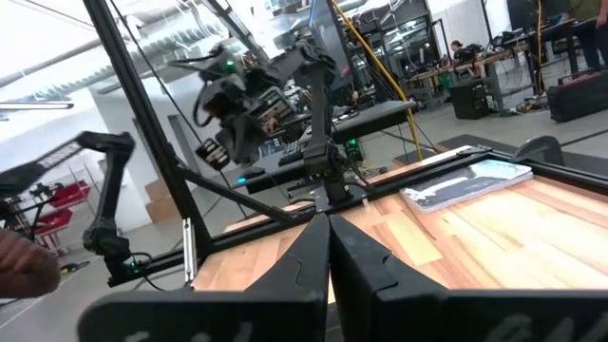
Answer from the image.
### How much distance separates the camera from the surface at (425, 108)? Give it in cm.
Depth: 575.4 centimeters.

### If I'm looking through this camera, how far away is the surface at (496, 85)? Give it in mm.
4573 millimeters from the camera.

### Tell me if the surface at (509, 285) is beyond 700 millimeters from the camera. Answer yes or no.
no

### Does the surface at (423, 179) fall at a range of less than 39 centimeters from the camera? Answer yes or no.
no

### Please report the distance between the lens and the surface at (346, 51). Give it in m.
I'd estimate 1.064 meters.

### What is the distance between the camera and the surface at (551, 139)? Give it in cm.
62.3 centimeters or so.

